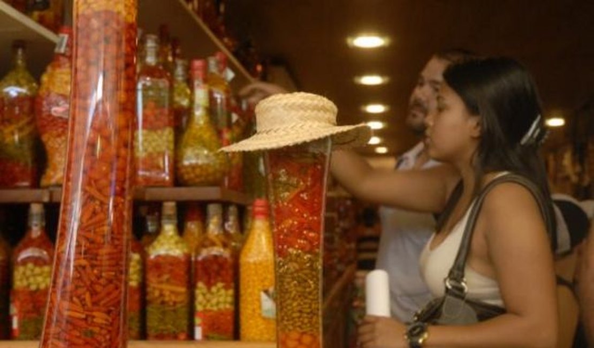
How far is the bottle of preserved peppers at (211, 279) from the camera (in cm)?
174.0
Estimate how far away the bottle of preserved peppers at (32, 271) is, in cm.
160.8
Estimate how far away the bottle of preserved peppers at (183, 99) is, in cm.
188.4
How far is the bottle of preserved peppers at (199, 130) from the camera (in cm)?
182.9
